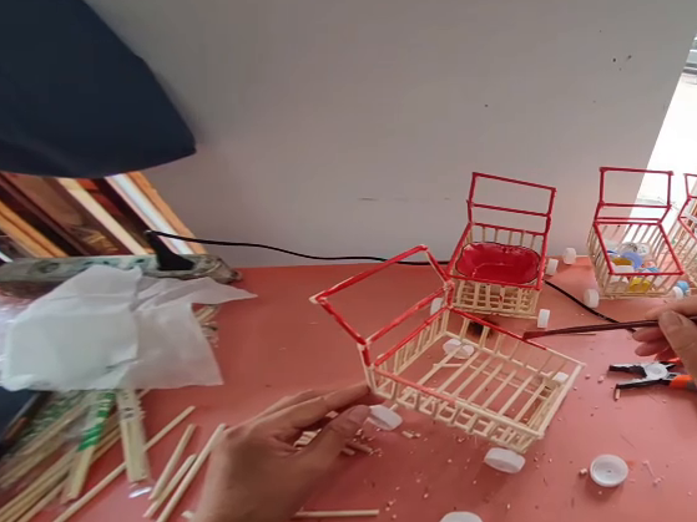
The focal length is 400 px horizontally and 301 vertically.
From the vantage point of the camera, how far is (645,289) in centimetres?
41.1

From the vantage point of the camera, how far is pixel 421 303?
314mm

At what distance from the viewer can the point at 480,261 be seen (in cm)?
48.9

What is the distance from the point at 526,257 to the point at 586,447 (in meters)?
0.299

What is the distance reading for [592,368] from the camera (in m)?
0.357

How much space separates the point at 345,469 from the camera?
33.4 centimetres

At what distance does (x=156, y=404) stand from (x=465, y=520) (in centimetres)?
29.5

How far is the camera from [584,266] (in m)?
0.524

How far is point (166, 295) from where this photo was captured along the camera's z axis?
51.8cm

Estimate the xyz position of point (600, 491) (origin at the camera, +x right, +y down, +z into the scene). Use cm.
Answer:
(16.6, 23.6, 23.8)

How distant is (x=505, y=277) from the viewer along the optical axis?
467 millimetres

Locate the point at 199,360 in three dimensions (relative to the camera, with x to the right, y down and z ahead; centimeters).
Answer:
(-12.0, 11.9, 45.4)

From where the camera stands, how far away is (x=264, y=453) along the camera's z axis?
11.30 inches

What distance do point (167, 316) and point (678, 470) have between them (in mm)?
483

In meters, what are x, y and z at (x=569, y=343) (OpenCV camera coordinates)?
(0.220, 0.112, 0.411)
